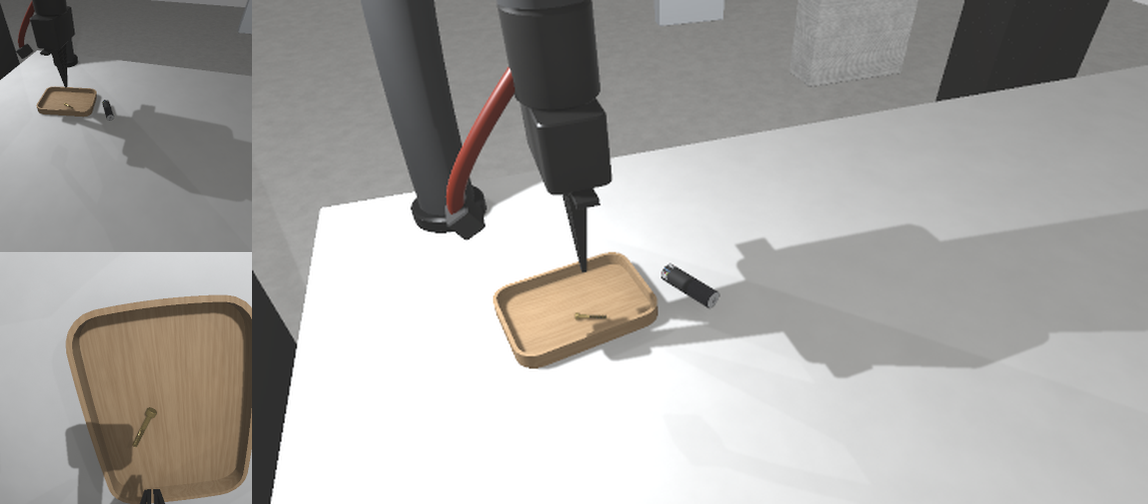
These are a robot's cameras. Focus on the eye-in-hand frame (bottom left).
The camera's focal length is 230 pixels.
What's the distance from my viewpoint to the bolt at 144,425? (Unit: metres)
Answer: 0.155 m
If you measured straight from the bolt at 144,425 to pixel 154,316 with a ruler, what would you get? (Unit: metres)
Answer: 0.073 m
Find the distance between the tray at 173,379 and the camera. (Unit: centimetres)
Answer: 14.8 cm
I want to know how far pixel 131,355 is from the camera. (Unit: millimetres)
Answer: 145 mm
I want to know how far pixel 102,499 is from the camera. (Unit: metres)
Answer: 0.198 m
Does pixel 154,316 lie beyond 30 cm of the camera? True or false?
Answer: false
